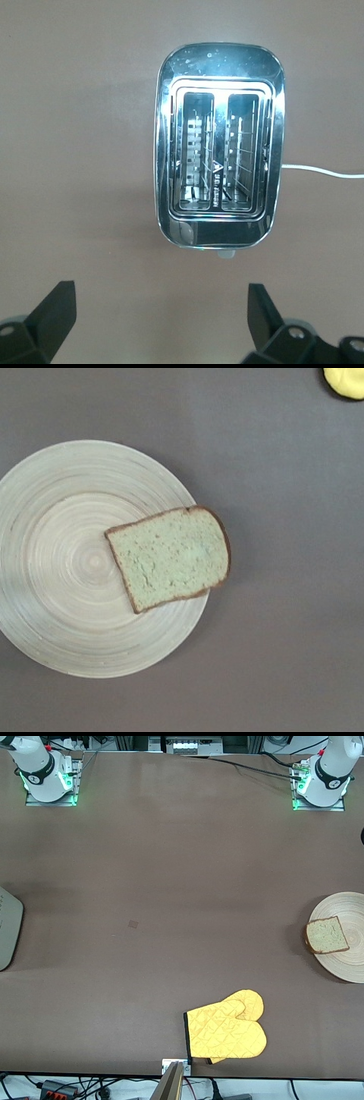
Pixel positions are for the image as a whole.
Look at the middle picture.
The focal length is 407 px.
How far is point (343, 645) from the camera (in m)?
0.569
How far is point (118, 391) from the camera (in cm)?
49.9
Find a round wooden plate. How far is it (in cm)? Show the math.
Pixel: (49, 576)
Opposite edges: (70, 443), (105, 677)
Span in pixels = sqrt((105 - 70)^2 + (677 - 443)^2) = 237 px
Real span ≈ 30.2 cm
Distance from the camera = focal length * real span / span in pixels = 407 * 30.2 / 237 = 51.9 cm
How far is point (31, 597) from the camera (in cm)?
54.6
